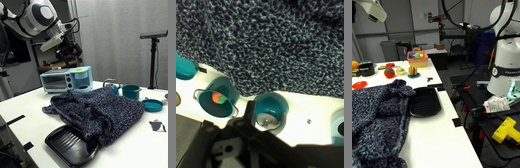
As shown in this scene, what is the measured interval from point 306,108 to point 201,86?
37.4cm

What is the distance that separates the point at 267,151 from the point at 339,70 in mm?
314

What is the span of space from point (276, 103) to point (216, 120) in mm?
312

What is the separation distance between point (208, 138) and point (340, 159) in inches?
2.83

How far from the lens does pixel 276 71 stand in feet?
1.24

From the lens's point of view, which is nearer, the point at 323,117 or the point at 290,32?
the point at 290,32

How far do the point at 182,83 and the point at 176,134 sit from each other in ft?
2.17

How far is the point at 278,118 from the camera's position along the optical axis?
52.1 cm

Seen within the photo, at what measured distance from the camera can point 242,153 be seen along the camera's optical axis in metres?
0.12

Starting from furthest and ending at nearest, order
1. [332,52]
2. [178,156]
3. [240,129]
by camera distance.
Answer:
[178,156] → [332,52] → [240,129]

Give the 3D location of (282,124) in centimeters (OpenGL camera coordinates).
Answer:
(6.9, -12.2, -51.1)

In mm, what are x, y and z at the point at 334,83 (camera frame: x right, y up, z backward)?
(166, 2, -374)

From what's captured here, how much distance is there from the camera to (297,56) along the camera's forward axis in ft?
1.13

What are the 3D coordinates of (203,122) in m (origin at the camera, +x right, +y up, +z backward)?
(-0.242, -0.167, -0.750)

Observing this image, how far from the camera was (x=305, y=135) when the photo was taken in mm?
651

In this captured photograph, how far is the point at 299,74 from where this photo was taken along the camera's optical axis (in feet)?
1.24

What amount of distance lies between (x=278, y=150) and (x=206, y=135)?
45 millimetres

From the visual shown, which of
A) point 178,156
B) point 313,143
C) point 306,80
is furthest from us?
point 178,156

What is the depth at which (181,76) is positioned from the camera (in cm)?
59.1

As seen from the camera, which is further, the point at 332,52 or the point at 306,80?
the point at 306,80

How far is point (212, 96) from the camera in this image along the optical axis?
0.57m

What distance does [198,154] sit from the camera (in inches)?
3.47
